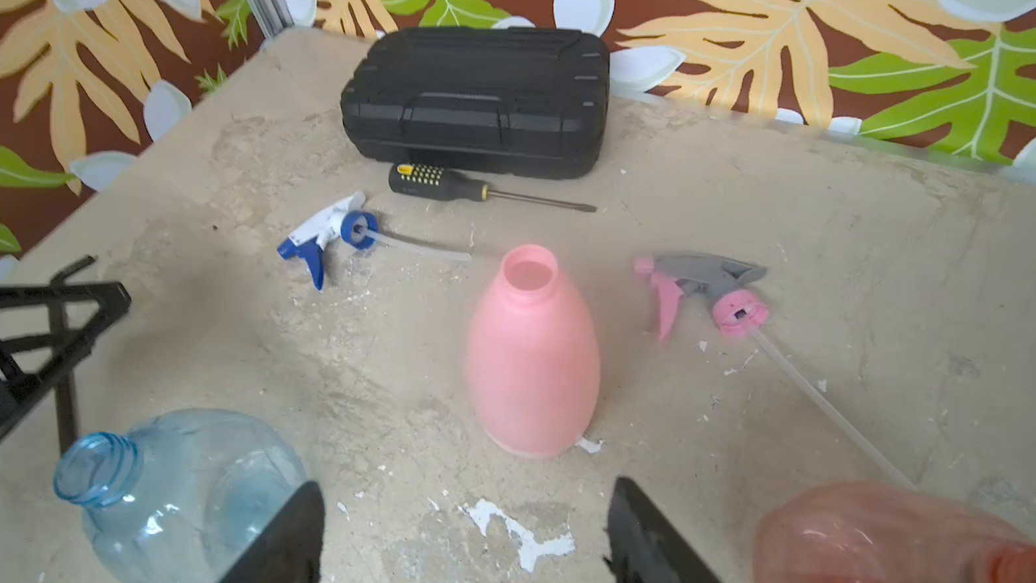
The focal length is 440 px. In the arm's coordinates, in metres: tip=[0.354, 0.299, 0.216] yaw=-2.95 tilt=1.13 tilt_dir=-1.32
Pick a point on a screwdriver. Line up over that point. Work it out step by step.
Screwdriver: pixel (436, 183)
Spot straight below the gripper: (508, 580)
Gap right in the image ~ -0.048 m
Gap up in the image ~ 0.275 m
Image right, in the arm's axes = (cos(yaw), sin(yaw)) = (cos(-2.95), sin(-2.95)) = (-0.982, -0.190)
Image up, in the arm's axes = (-sin(yaw), cos(yaw)) = (0.190, -0.982)
Move = gap right * image right + gap up * image up = -0.048 * (-0.982, -0.190) + 0.275 * (0.190, -0.982) = (0.099, -0.261) m
Goal = tip + move = (0.354, 0.299) + (0.099, -0.261) = (0.453, 0.038) m
Distance to move = sqrt(0.099**2 + (-0.261)**2) = 0.279 m
Lined up to begin with (within 0.02 m)? 0.279 >= 0.02, so no
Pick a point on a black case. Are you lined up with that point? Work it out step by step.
Black case: pixel (459, 98)
Spot straight below the gripper: (508, 580)
Gap right in the image ~ -0.023 m
Gap up in the image ~ 0.324 m
Image right, in the arm's axes = (cos(yaw), sin(yaw)) = (cos(-2.95), sin(-2.95)) = (-0.982, -0.190)
Image up, in the arm's axes = (-sin(yaw), cos(yaw)) = (0.190, -0.982)
Move = gap right * image right + gap up * image up = -0.023 * (-0.982, -0.190) + 0.324 * (0.190, -0.982) = (0.084, -0.314) m
Goal = tip + move = (0.354, 0.299) + (0.084, -0.314) = (0.438, -0.015) m
Distance to move = sqrt(0.084**2 + (-0.314)**2) = 0.325 m
Lined up (within 0.02 m)? 0.325 >= 0.02, so no
